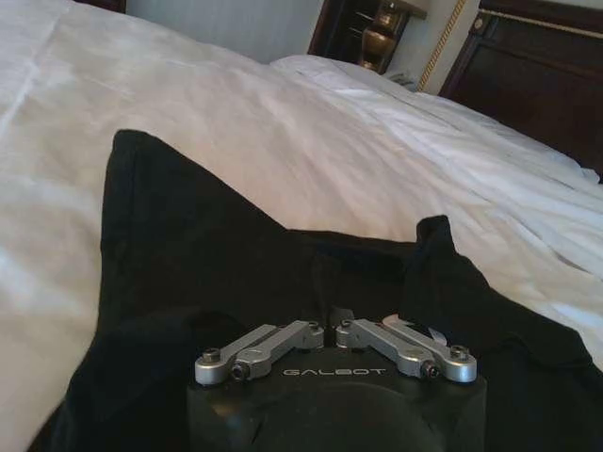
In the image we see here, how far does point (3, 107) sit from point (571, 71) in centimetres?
191.8

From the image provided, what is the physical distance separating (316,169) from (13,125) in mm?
369

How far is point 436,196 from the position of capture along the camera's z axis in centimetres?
66.8

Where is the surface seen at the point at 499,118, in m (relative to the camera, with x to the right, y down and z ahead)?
(0.962, -0.556, 1.812)

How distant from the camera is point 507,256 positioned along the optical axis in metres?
0.55

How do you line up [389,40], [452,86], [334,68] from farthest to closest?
[389,40] > [452,86] > [334,68]

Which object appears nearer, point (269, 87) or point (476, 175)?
point (476, 175)

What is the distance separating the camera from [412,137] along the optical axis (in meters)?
0.92

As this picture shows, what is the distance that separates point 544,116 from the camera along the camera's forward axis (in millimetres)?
1634

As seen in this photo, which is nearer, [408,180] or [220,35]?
[408,180]

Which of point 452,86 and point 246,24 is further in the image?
point 246,24

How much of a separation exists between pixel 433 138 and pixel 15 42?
81.4 centimetres

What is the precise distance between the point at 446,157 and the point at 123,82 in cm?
66.3

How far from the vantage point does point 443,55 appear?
2.13 meters

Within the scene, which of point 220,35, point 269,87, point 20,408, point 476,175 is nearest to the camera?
point 20,408

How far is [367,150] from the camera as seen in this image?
2.413 feet

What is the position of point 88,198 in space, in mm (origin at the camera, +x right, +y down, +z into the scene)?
(-177, -27, 302)

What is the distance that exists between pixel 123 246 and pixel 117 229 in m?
0.02

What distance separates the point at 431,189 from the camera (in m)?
0.69

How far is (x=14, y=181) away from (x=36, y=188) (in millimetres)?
15

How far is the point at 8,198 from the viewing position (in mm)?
261

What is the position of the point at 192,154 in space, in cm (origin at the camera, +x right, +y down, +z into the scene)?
(-13.5, -9.3, 45.0)

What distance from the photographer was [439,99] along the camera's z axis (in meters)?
1.73
